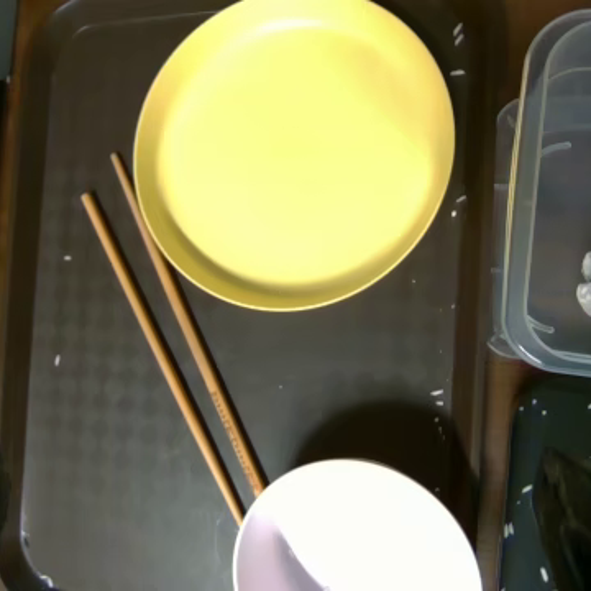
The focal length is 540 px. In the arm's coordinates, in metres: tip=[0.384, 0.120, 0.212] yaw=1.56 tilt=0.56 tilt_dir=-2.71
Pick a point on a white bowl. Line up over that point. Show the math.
White bowl: pixel (347, 531)
Going straight down, the gripper lands at: (364, 381)
Offset right in the image: about -0.009 m
Offset up in the image: about -0.084 m
Image right, in the arm's axes = (cos(yaw), sin(yaw)) = (cos(1.56), sin(1.56)) = (0.011, 1.000)
Image up, in the arm's axes = (-sin(yaw), cos(yaw)) = (-1.000, 0.011)
Move = offset right * image right + offset up * image up = -0.009 * (0.011, 1.000) + (-0.084) * (-1.000, 0.011) = (0.084, -0.010) m
Target = tip + move = (0.384, 0.120) + (0.084, -0.010) = (0.468, 0.110) m
Length of the move = sqrt(0.084^2 + (-0.010)^2) = 0.085 m
Lined up already (within 0.02 m)? 0.085 >= 0.02, so no
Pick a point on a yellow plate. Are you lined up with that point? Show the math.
Yellow plate: pixel (296, 138)
Going straight down, the gripper lands at: (364, 381)
Offset right in the image: about -0.039 m
Offset up in the image: about 0.142 m
Image right, in the arm's axes = (cos(yaw), sin(yaw)) = (cos(1.56), sin(1.56)) = (0.011, 1.000)
Image up, in the arm's axes = (-sin(yaw), cos(yaw)) = (-1.000, 0.011)
Move = offset right * image right + offset up * image up = -0.039 * (0.011, 1.000) + 0.142 * (-1.000, 0.011) = (-0.142, -0.037) m
Target = tip + move = (0.384, 0.120) + (-0.142, -0.037) = (0.242, 0.083) m
Length of the move = sqrt((-0.142)^2 + (-0.037)^2) = 0.147 m
Lined up (within 0.02 m)? 0.147 >= 0.02, so no
